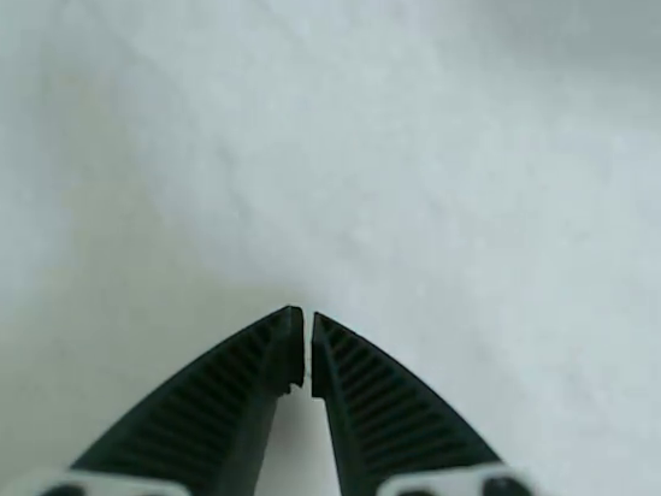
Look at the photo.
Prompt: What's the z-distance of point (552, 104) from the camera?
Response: 13.8 cm

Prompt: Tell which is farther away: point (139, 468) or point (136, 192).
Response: point (136, 192)

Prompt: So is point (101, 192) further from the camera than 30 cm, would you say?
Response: no

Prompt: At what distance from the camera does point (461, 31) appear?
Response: 14.2 cm

